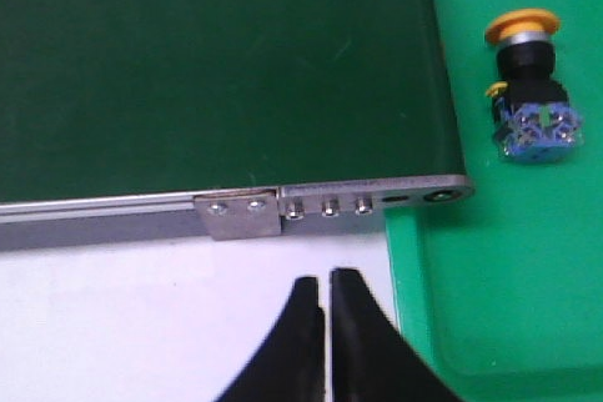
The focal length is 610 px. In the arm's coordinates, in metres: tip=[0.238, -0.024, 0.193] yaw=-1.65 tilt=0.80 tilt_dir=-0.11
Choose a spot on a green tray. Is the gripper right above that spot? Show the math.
Green tray: at (559, 295)
Going straight down, the gripper lands at: (329, 392)
Gap right in the picture ≈ 0.113 m
Gap up in the picture ≈ 0.042 m
Picture right, in the arm's axes = (cos(yaw), sin(yaw)) = (cos(-1.65), sin(-1.65)) = (-0.079, -0.997)
Picture up, in the arm's axes = (-sin(yaw), cos(yaw)) = (0.997, -0.079)
Move = gap right × picture right + gap up × picture up = 0.113 × (-0.079, -0.997) + 0.042 × (0.997, -0.079) = (0.033, -0.116) m
Target = tip + move = (0.238, -0.024) + (0.033, -0.116) = (0.271, -0.140) m
Length of the move = √(0.033² + (-0.116)²) = 0.121 m
Lined up (within 0.02 m)? 0.121 ≥ 0.02, so no
